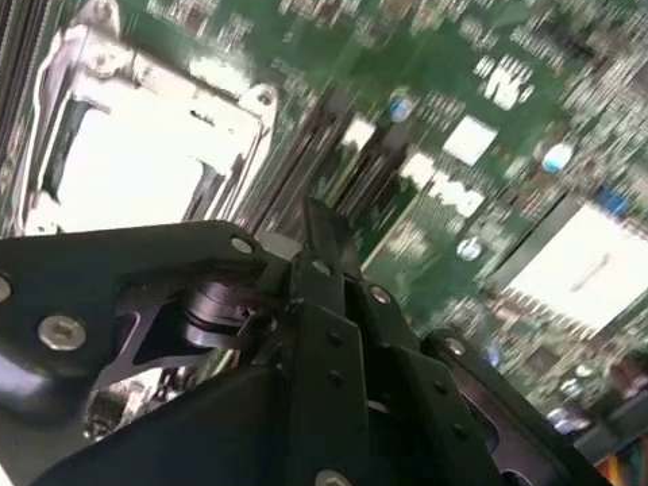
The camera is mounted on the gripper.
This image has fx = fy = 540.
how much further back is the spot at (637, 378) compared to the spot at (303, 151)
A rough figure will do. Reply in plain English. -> Approximately 4 cm.
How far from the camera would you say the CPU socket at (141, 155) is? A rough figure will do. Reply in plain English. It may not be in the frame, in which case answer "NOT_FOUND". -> Estimated at 18 cm.
